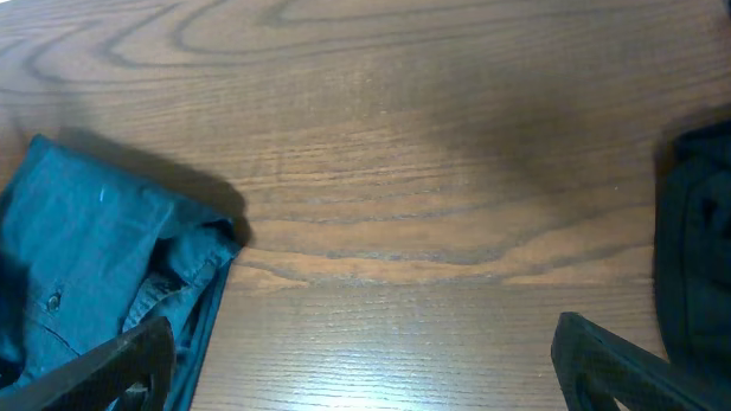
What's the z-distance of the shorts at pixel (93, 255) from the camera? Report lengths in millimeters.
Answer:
303 mm
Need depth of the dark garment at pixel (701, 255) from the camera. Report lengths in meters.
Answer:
0.218 m
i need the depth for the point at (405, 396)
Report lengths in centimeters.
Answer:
25.6 cm
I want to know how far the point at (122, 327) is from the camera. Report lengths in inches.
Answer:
11.3 in
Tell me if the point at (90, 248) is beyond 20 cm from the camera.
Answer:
yes
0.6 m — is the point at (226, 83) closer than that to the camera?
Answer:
yes
